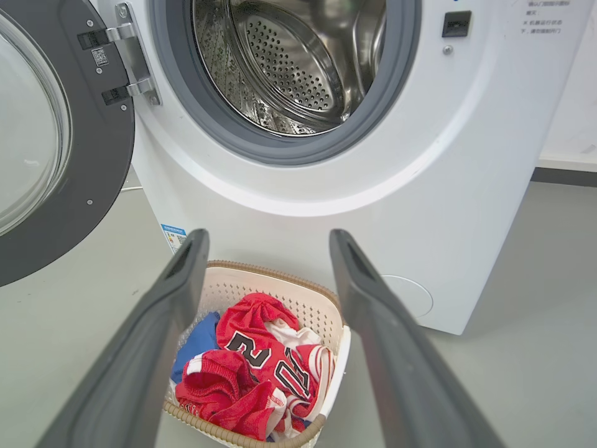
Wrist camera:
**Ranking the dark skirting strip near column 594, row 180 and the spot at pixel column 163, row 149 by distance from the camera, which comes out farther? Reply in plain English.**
Between the dark skirting strip near column 594, row 180 and the spot at pixel column 163, row 149, the object deeper in the scene is the dark skirting strip near column 594, row 180.

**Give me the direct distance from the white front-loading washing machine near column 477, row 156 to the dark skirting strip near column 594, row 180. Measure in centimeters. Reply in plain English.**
A straight line from the white front-loading washing machine near column 477, row 156 to the dark skirting strip near column 594, row 180 would be 78.5 centimeters long.

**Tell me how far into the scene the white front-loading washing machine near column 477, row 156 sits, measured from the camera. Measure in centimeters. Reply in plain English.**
Relative to the camera, the white front-loading washing machine near column 477, row 156 sits at a depth of 34.9 centimeters.

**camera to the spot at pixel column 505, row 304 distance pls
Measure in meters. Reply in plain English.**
The spot at pixel column 505, row 304 lies at roughly 0.619 meters from the camera.

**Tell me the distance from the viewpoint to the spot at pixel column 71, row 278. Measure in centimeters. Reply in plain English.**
The z-distance from the camera to the spot at pixel column 71, row 278 is 75.7 centimeters.

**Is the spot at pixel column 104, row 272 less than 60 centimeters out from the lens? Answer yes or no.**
No

